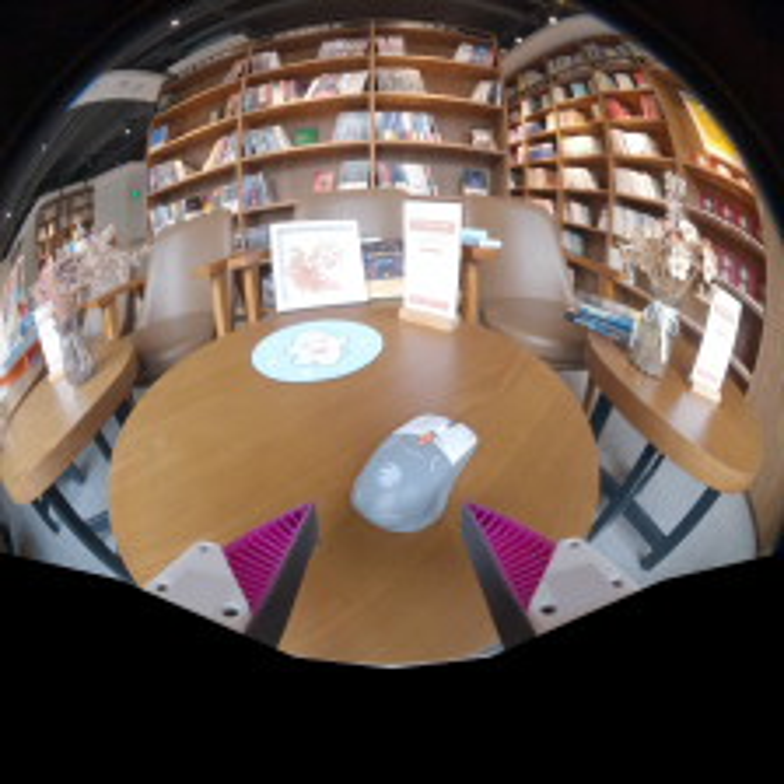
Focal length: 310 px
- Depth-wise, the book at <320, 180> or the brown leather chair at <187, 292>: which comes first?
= brown leather chair
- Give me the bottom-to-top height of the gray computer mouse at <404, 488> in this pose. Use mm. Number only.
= 37
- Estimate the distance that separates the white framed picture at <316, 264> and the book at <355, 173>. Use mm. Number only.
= 1175
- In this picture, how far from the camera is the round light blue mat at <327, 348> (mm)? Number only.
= 447
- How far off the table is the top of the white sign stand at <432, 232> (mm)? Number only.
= 203
